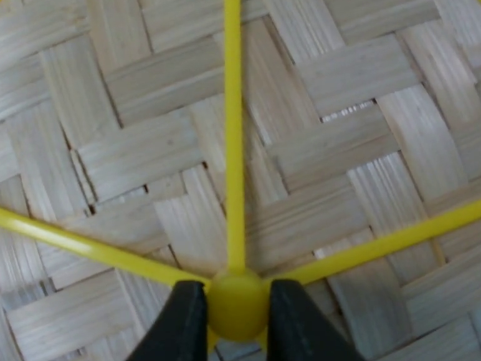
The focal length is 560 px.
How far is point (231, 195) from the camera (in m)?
0.13
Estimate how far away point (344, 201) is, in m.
0.13
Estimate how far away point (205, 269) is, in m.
0.13
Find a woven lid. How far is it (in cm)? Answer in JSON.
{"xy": [408, 117], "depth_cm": 13.4}
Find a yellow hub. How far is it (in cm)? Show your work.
Pixel: (239, 292)
Edges: (238, 272), (238, 341)
Size in the image = 341 - 272 = 69 px
Real size ≈ 1.4 cm
Distance from the camera = focal length * real size / size in the image = 560 * 1.4 / 69 = 11.4 cm
